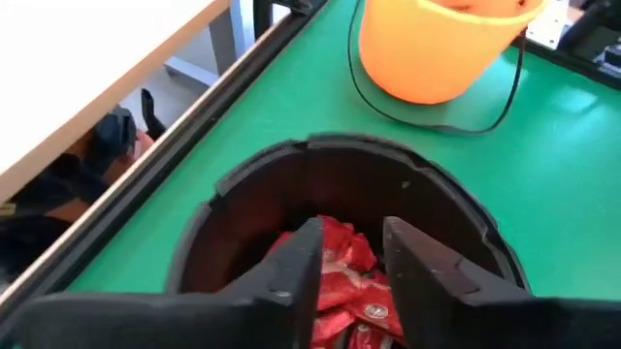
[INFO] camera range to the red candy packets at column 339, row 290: 8.7 inches
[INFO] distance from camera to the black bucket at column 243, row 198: 7.4 inches
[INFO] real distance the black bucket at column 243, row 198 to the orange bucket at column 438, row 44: 9.1 inches
